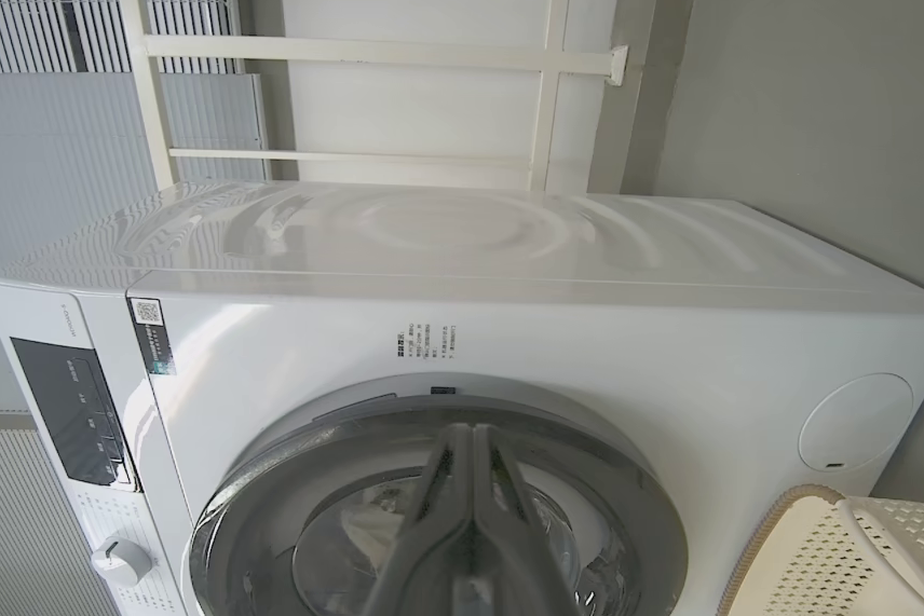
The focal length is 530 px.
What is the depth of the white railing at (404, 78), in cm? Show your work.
Actual size ~ 87.7 cm
Edges: (135, 78), (622, 78)
Apparent size = 622 - 135 = 487 px
Distance from the camera = focal length * actual size / apparent size = 530 * 87.7 / 487 = 95.4 cm
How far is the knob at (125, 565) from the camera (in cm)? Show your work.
Actual size ~ 5.1 cm
Edges: (102, 544), (140, 579)
Apparent size = sqrt((140 - 102)**2 + (579 - 544)**2) = 52 px
Distance from the camera = focal length * actual size / apparent size = 530 * 5.1 / 52 = 52.0 cm
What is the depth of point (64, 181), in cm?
108.5
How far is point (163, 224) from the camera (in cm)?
49.9
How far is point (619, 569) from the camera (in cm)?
48.3
